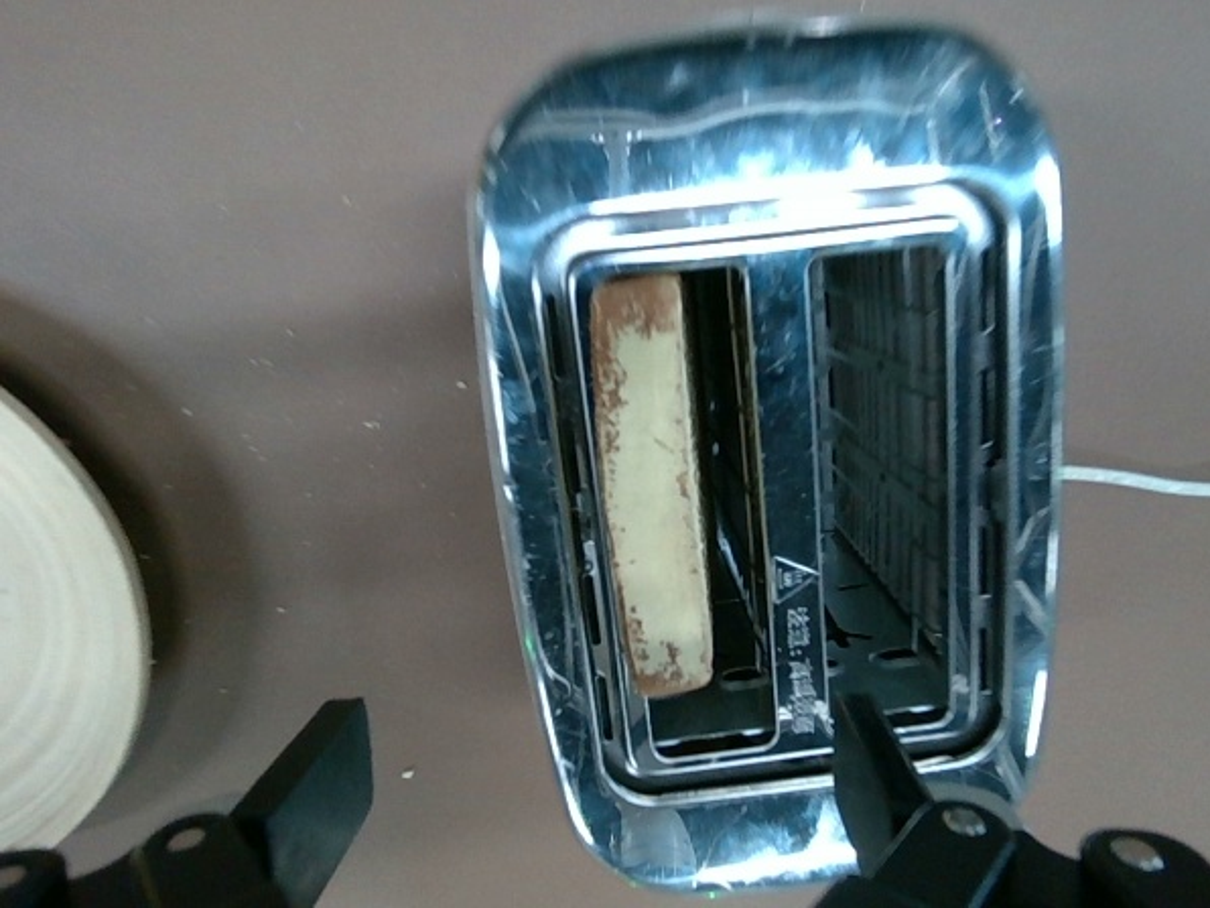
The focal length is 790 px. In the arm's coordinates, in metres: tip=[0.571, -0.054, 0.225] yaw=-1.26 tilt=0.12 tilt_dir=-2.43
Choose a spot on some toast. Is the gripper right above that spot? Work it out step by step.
Toast: pixel (650, 484)
Going straight down, the gripper lands at: (604, 603)
Offset right in the image ≈ 0.013 m
Offset up in the image ≈ 0.034 m
Image right, in the arm's axes = (cos(yaw), sin(yaw)) = (cos(-1.26), sin(-1.26)) = (0.306, -0.952)
Image up, in the arm's axes = (-sin(yaw), cos(yaw)) = (0.952, 0.306)
Move = offset right · image right + offset up · image up = 0.013 · (0.306, -0.952) + 0.034 · (0.952, 0.306) = (0.036, -0.002) m
Goal = tip + move = (0.571, -0.054) + (0.036, -0.002) = (0.607, -0.056) m
Distance to move = √(0.036² + (-0.002)²) = 0.036 m
Lined up (within 0.02 m)? 0.036 ≥ 0.02, so no
